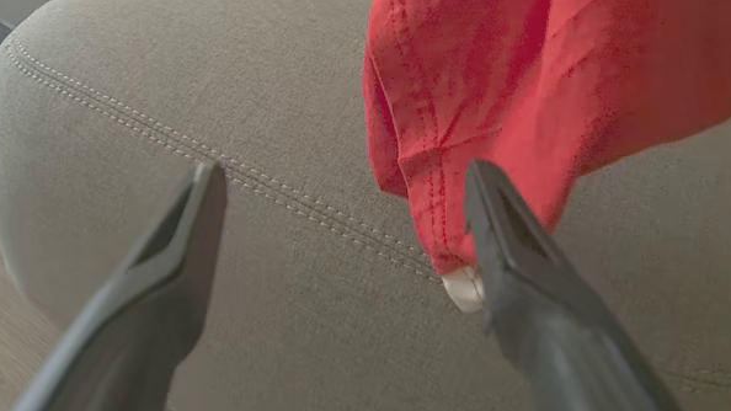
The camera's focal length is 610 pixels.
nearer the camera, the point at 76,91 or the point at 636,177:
the point at 636,177
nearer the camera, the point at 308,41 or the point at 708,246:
the point at 708,246
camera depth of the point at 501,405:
0.31 metres
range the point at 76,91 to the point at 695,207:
0.36 metres
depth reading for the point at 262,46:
0.38 metres
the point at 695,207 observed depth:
0.30 metres
